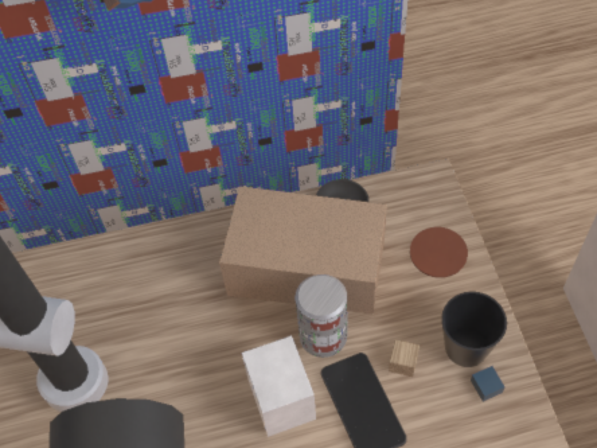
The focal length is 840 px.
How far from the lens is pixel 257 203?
46.77 inches

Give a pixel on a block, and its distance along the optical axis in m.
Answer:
[487,384], 1.099 m

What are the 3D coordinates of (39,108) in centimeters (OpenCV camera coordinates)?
(-42.0, -18.8, 143.3)

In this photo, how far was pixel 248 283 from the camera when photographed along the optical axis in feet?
3.85

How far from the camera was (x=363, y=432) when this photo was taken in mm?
1085

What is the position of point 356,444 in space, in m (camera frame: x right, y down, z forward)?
(0.075, 0.285, 1.077)

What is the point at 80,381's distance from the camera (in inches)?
43.57

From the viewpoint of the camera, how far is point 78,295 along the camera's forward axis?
1.23 m

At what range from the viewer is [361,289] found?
44.62 inches

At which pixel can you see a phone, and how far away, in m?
(363, 406), 1.104 m

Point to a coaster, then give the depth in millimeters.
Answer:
[439, 252], 1234 millimeters

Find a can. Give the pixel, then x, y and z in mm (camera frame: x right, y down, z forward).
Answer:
[322, 315], at (30, 115, 1055)

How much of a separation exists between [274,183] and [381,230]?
0.62 meters

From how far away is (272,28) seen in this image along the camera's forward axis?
140.1 cm

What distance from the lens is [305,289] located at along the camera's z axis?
3.530ft

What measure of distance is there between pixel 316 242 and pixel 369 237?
0.236 ft
